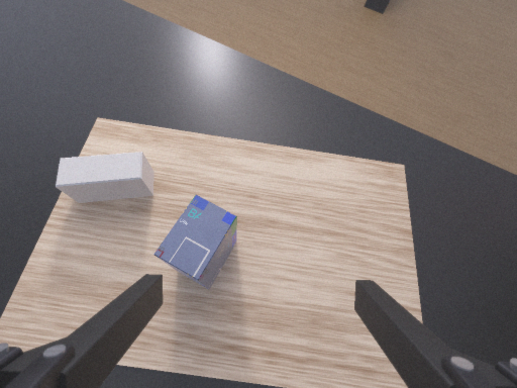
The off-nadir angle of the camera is 24°.
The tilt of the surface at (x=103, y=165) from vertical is 90°.
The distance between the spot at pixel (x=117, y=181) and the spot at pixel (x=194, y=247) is 0.137 m.
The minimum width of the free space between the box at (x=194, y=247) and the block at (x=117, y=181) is 0.079 m.
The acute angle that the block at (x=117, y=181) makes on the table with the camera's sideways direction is 9°.
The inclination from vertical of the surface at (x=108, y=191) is 0°.
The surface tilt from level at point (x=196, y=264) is 0°.
